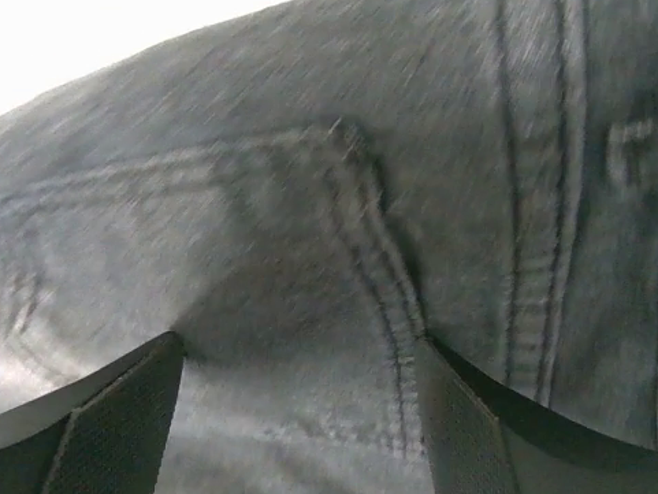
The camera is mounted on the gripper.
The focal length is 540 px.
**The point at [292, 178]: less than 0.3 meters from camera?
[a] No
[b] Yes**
[b] Yes

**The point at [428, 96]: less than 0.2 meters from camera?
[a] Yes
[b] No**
[a] Yes

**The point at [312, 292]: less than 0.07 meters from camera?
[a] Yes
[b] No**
[b] No

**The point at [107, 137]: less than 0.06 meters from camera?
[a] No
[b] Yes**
[a] No

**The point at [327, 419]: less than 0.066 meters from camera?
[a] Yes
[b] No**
[b] No

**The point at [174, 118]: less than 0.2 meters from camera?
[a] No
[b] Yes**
[b] Yes

